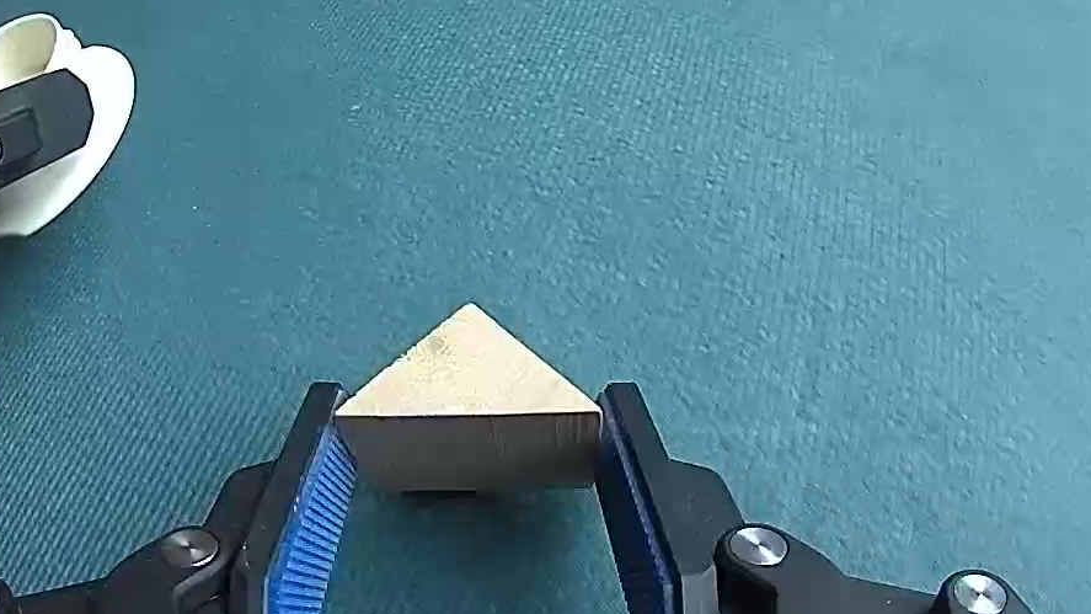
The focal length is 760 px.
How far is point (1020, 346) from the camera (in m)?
0.13
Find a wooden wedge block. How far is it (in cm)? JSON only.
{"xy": [465, 409], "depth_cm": 10.0}
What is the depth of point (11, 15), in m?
0.28
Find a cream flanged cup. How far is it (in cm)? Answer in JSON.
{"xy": [35, 43], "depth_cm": 16.8}
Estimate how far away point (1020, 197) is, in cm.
14.9
